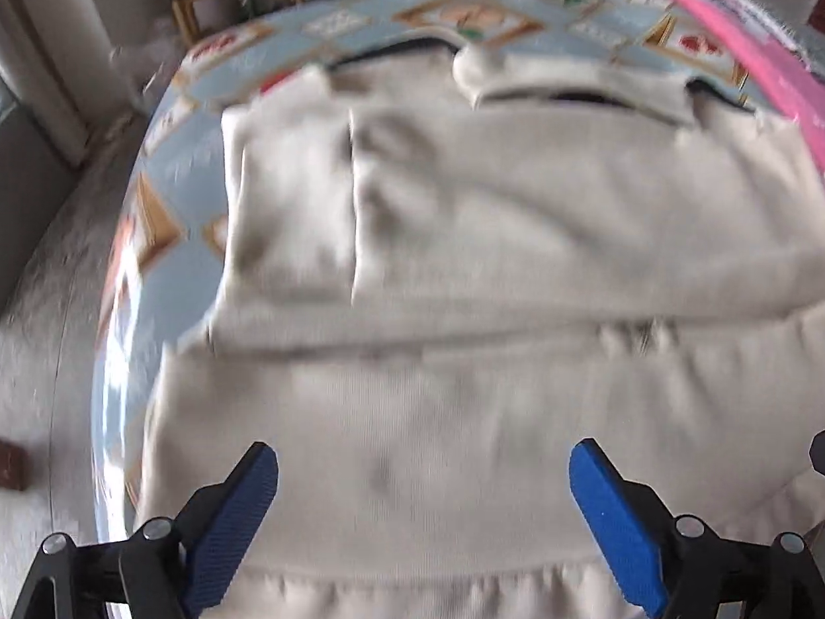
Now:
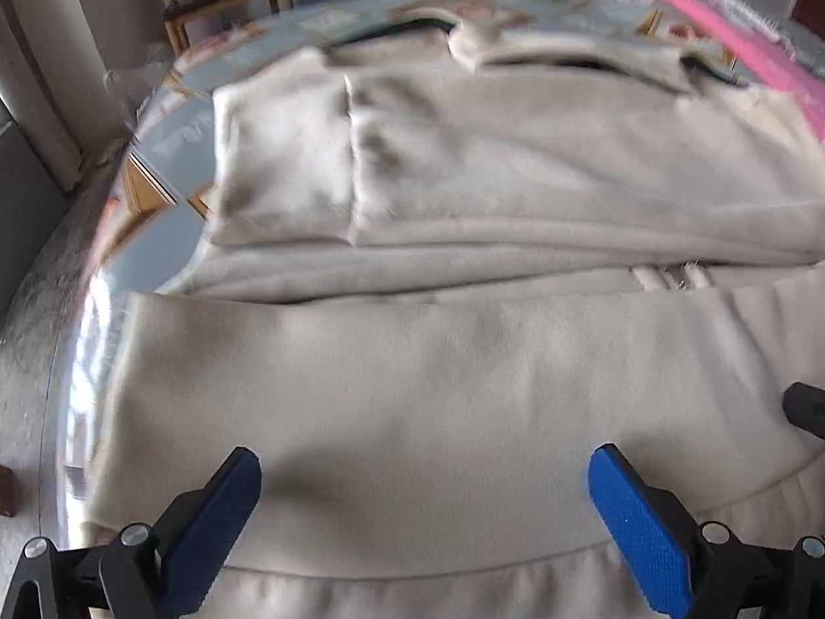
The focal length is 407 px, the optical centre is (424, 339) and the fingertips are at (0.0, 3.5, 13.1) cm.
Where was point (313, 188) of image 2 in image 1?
[318, 245]
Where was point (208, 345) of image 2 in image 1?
[232, 397]
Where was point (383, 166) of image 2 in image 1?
[381, 224]
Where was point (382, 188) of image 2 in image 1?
[379, 249]
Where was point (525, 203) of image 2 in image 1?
[507, 270]
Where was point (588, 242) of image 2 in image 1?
[561, 307]
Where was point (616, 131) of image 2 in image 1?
[608, 175]
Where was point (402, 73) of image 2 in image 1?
[404, 108]
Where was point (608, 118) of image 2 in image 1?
[603, 160]
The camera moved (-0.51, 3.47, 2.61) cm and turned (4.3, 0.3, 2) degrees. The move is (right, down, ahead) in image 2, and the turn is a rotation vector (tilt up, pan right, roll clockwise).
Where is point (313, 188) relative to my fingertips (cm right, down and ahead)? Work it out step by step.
In image 1: (318, 245)
Lens distortion: too large to triangulate
Estimated depth ≈ 15.8 cm
Right of the camera ≈ -4.6 cm
Down from the camera ≈ -6.3 cm
From the fingertips = (right, down, depth) - fingertips = (-4.6, -6.3, 15.8) - (0.0, 3.5, 13.1) = (-4.6, -9.8, 2.7) cm
Between the fingers? no
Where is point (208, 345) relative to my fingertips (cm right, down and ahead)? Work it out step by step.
In image 1: (232, 397)
Lens distortion: too large to triangulate
Estimated depth ≈ 12.6 cm
Right of the camera ≈ -7.4 cm
Down from the camera ≈ 0.2 cm
From the fingertips = (right, down, depth) - fingertips = (-7.4, 0.2, 12.6) - (0.0, 3.5, 13.1) = (-7.4, -3.3, -0.5) cm
Between the fingers? no
